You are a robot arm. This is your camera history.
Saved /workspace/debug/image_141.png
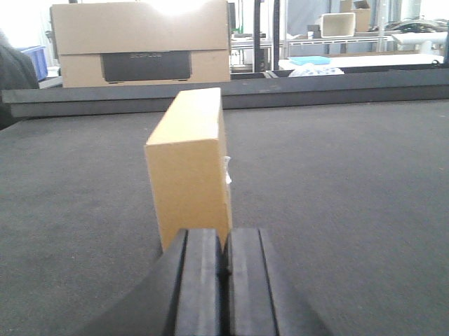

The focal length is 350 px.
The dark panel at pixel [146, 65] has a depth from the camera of 98.5cm.
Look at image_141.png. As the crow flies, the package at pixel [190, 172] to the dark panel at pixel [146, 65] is 79.4cm.
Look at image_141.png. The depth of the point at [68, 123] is 94.7cm.
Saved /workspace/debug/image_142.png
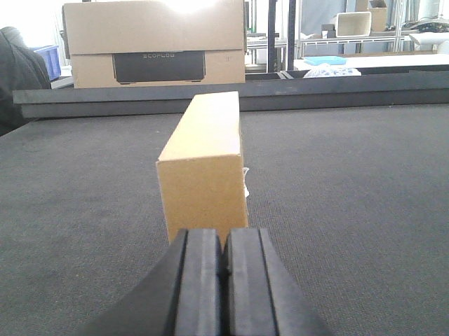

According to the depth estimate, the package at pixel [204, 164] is 21.5cm from the camera.
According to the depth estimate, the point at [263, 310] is 7.5cm from the camera.
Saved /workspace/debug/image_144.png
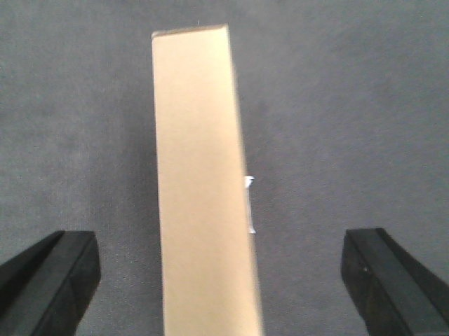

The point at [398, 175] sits 36.5cm from the camera.
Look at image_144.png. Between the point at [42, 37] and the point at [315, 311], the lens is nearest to the point at [315, 311].
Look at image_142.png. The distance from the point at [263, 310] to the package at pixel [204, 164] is 14.3cm.
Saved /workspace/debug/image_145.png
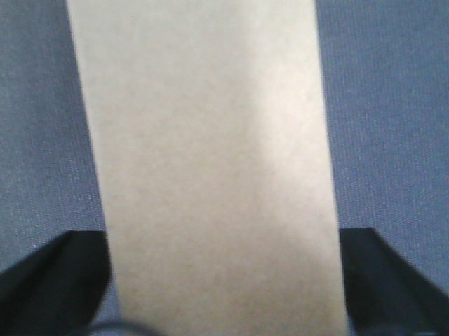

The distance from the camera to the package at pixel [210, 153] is 7.4cm.
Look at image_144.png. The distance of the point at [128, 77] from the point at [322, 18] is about 23.8cm.
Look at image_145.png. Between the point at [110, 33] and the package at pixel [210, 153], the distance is 3.2cm.
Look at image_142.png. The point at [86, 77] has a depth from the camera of 95.9cm.
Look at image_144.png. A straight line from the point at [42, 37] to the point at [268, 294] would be 38.9cm long.
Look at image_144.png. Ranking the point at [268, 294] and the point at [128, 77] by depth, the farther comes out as the point at [128, 77].
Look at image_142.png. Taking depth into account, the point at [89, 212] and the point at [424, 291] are 39.8cm apart.
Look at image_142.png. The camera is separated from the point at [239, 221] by 22.7cm.
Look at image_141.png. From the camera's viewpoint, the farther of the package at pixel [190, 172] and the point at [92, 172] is the point at [92, 172].
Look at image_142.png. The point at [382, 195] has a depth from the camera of 48.3cm.
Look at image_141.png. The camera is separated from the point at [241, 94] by 99.5cm.
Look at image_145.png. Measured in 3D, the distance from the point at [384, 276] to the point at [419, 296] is 0.8cm.
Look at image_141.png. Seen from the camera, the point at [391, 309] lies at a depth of 29.4cm.
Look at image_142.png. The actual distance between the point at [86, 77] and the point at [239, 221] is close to 85.9cm.
